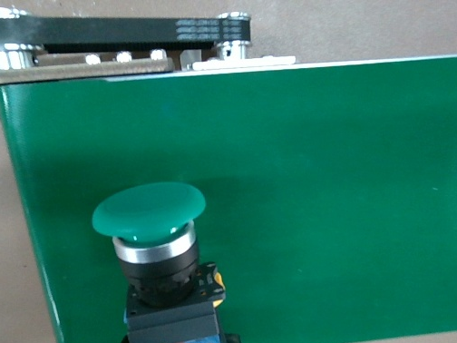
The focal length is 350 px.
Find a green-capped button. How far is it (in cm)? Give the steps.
Location: (143, 213)
Edges: (92, 224), (204, 205)
Apparent size = sqrt((204 - 92)^2 + (224 - 205)^2) = 114 px
Physical size: about 3.8 cm
Distance from the camera = focal length * physical size / apparent size = 350 * 3.8 / 114 = 11.7 cm
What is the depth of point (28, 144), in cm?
15.6
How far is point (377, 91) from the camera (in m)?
0.16
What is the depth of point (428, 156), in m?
0.17
